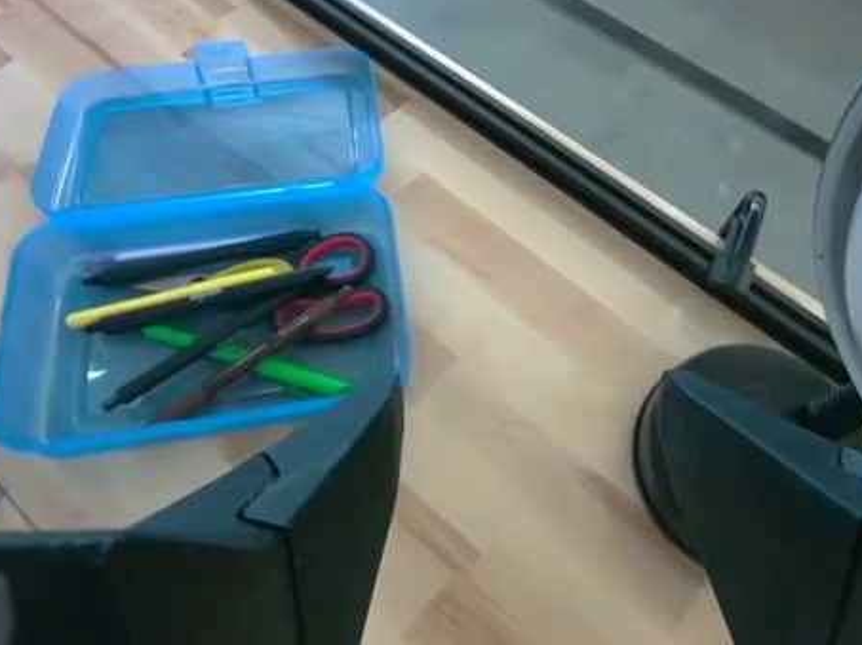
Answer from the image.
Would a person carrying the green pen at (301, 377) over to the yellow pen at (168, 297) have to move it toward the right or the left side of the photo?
left

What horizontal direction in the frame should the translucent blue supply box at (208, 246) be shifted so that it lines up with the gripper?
right

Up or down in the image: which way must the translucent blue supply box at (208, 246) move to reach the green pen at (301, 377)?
down

